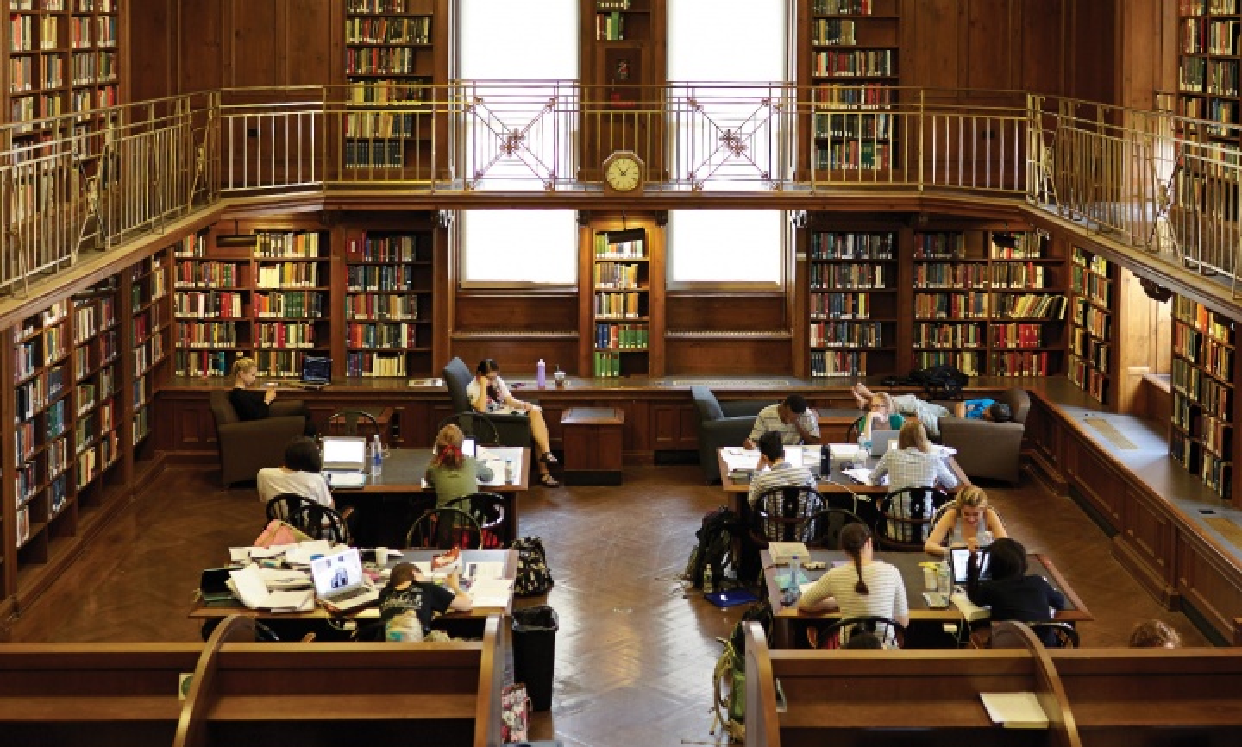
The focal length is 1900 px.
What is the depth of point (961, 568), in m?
9.000
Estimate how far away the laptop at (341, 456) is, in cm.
1157.8
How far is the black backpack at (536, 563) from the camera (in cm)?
1127.3
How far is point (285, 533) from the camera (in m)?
9.648
